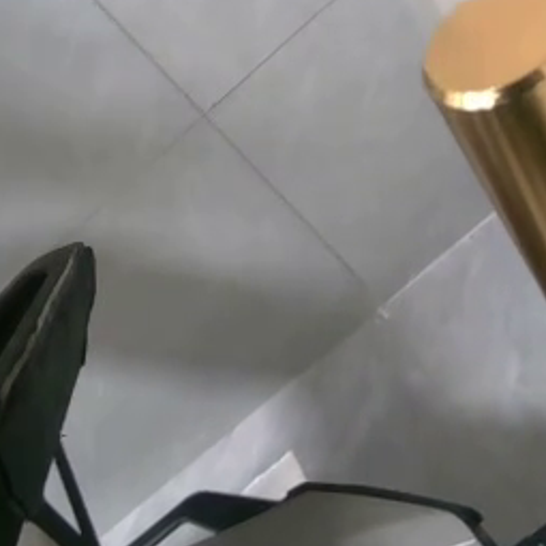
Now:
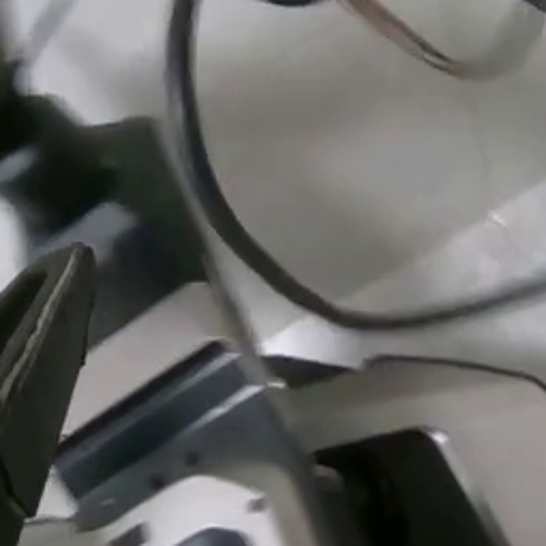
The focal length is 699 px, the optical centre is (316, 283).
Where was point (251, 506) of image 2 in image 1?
out of view
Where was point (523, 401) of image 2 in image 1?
[445, 540]
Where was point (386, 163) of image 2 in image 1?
[309, 260]
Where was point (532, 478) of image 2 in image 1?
out of view
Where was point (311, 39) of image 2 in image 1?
[191, 166]
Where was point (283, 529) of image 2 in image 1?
out of view
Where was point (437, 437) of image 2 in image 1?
out of view
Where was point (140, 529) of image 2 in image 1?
out of view
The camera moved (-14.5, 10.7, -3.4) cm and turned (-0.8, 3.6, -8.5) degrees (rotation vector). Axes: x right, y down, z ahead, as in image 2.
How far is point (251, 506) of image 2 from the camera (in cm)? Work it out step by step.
Match in image 1: out of view, so can't triangulate
Depth by eye ≈ 37.1 cm
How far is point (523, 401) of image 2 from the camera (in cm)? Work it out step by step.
Match in image 1: (445, 540)
Lens distortion: small
Without the rotation = (445, 540) rotated by (0.8, -3.6, 8.5) degrees = (362, 540)
Parallax in x = 362 − 523 = -161 px
Pixels from centre = 362 − 316 = 46 px
Depth = (focal length × move right − pixels from centre × move ahead) ÷ parallax = (699 × (-14.5) − 46 × (-3.4)) ÷ (-161) = (-10135.5 − (-156.4)) ÷ (-161) = -9979.1 ÷ (-161) = 62.0 cm
